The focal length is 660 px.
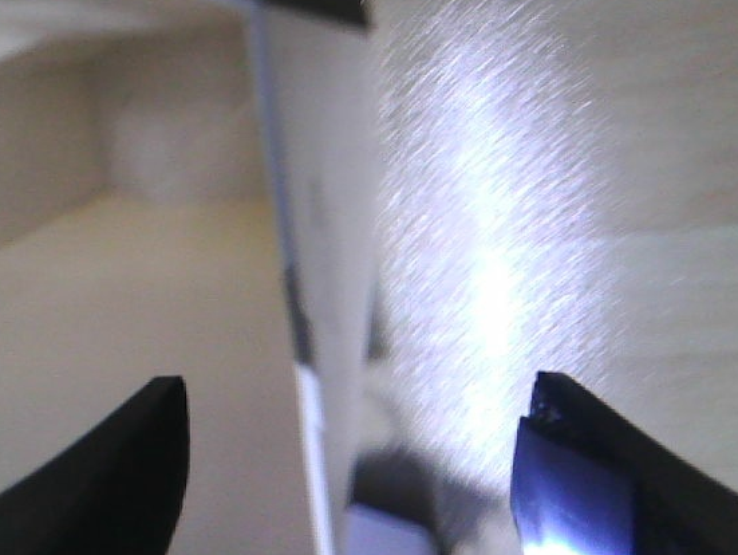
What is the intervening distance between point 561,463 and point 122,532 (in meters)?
0.063

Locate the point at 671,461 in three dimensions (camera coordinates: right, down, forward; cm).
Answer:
(4.2, 2.5, 9.4)

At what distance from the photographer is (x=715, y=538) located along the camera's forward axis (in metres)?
0.077

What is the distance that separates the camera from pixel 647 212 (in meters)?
0.547

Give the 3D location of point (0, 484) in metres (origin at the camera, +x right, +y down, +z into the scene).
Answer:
(-0.199, 0.112, 0.363)

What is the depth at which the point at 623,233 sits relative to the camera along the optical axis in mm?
551

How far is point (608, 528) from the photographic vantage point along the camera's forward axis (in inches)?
3.50

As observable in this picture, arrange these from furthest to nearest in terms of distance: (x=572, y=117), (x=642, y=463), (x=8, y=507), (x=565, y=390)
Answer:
(x=572, y=117)
(x=565, y=390)
(x=642, y=463)
(x=8, y=507)

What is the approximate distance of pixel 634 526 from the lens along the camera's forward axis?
83 mm

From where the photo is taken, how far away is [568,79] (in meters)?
0.524

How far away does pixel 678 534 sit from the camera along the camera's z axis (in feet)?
0.253

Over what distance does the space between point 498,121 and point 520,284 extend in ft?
0.457

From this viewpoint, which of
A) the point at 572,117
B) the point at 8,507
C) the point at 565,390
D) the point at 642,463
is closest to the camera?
the point at 8,507

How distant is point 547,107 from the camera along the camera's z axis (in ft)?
1.740

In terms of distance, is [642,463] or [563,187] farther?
[563,187]

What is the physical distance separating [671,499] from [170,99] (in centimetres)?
55.6

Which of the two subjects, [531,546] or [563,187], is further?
[563,187]

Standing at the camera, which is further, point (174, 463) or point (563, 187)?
point (563, 187)

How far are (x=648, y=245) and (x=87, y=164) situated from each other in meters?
0.528

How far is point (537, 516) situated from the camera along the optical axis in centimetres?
11.2

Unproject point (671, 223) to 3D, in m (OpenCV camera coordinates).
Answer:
(0.247, -0.045, 0.550)

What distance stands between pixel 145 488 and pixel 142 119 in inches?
22.33
